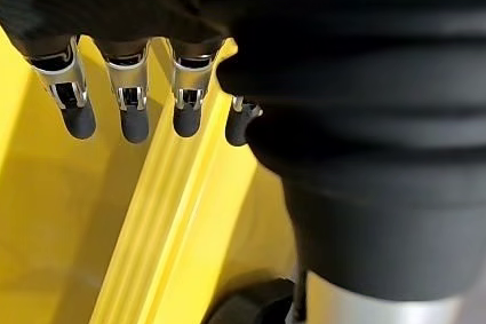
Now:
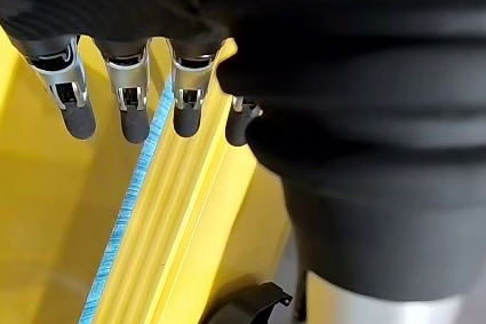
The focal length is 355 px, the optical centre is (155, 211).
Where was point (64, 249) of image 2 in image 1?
[84, 247]
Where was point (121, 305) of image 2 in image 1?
[122, 290]
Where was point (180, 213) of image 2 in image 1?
[177, 199]
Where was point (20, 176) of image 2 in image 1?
[39, 175]
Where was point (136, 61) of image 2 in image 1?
on the gripper
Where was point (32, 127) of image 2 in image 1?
[50, 128]
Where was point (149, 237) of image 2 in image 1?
[147, 224]
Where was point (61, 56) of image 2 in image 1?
on the gripper
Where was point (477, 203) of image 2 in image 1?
on the gripper
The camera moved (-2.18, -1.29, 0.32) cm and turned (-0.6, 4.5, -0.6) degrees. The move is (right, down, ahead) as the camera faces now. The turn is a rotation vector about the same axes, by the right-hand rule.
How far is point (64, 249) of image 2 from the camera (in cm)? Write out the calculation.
Same point in image 1: (84, 247)
Lens distortion: small
Without the rotation = (84, 247) rotated by (0.6, -4.5, 0.6) degrees = (54, 243)
Disparity in x = 54 - 64 = -10 px
Pixels from centre = 54 - 155 = -101 px
Depth = (focal length * move right - pixels from centre * move ahead) / disparity = (355 * (-2.18) - (-101) * 0.32) / (-10) = (-773.9 - (-32.32)) / (-10) = -741.58 / (-10) = 74.2 cm
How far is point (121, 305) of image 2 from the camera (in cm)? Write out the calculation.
Same point in image 1: (122, 290)
Lens distortion: small
Without the rotation = (122, 290) rotated by (0.6, -4.5, 0.6) degrees = (93, 286)
Disparity in x = 93 - 121 = -28 px
Pixels from centre = 93 - 155 = -62 px
Depth = (focal length * move right - pixels from centre * move ahead) / disparity = (355 * (-2.18) - (-62) * 0.32) / (-28) = (-773.9 - (-19.84)) / (-28) = -754.06 / (-28) = 26.9 cm
